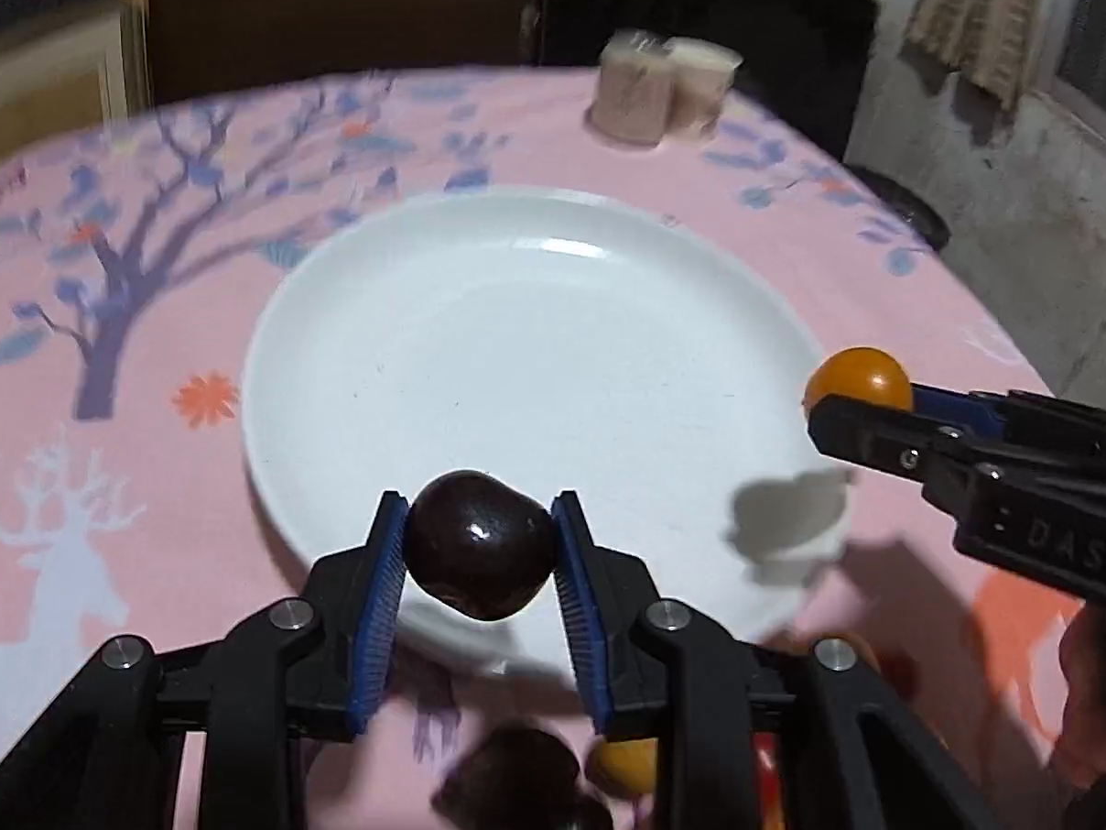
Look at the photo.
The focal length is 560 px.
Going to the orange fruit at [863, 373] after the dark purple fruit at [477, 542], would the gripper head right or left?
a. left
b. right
b

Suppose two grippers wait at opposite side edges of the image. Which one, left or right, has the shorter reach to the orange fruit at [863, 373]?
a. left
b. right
b

